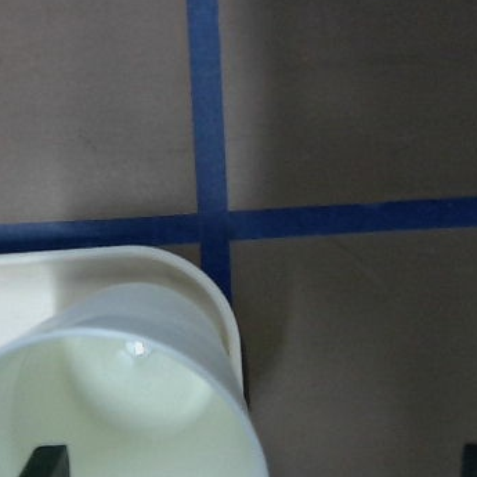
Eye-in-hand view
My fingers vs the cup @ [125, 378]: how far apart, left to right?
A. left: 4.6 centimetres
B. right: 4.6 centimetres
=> A
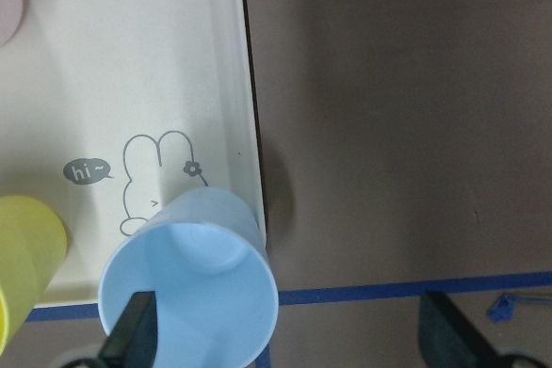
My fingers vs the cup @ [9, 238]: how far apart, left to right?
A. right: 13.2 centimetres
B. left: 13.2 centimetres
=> B
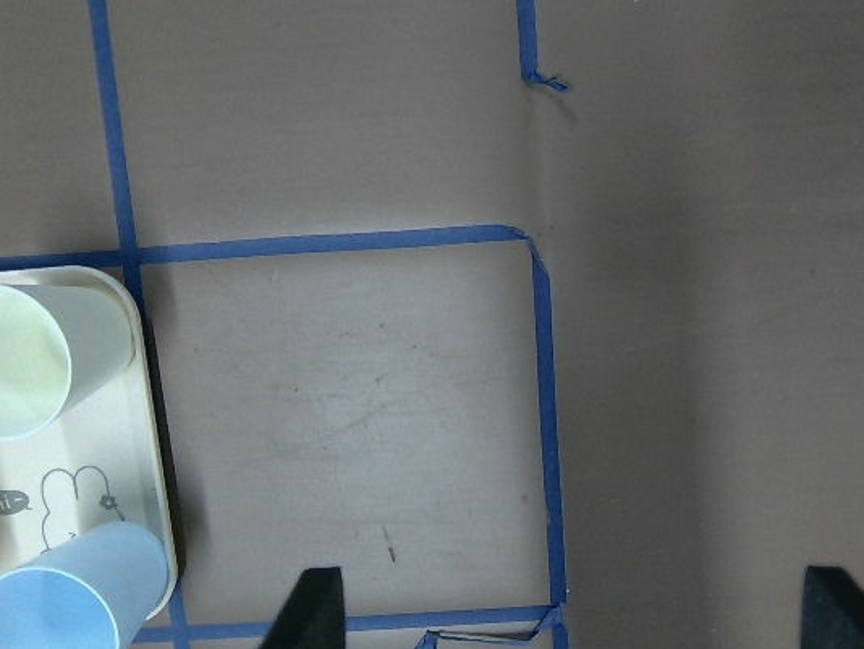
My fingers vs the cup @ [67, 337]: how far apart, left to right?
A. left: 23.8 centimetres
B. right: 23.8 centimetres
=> A
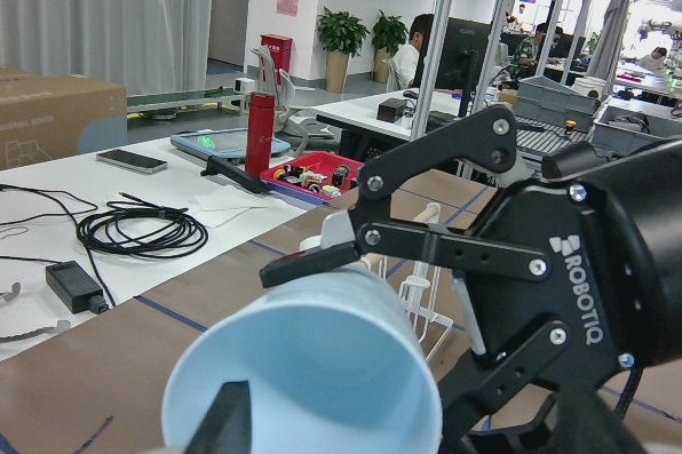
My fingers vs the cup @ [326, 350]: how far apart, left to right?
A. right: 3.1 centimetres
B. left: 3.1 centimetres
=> B
